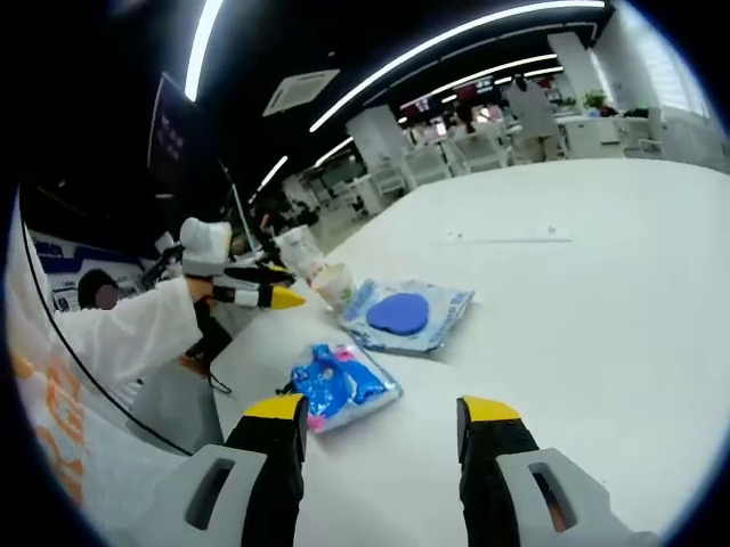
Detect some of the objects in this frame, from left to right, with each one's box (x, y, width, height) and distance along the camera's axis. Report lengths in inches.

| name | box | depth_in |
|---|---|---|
| clear plastic bag | [275, 226, 51, 59] | 17.1 |
| blue wet wipes package | [291, 343, 112, 90] | 10.0 |
| paper cup | [311, 264, 45, 49] | 15.8 |
| blue wet wipes package | [339, 279, 134, 74] | 12.2 |
| white office chair | [370, 162, 37, 34] | 147.0 |
| white office chair | [404, 145, 47, 44] | 111.3 |
| white office chair | [448, 132, 60, 42] | 87.0 |

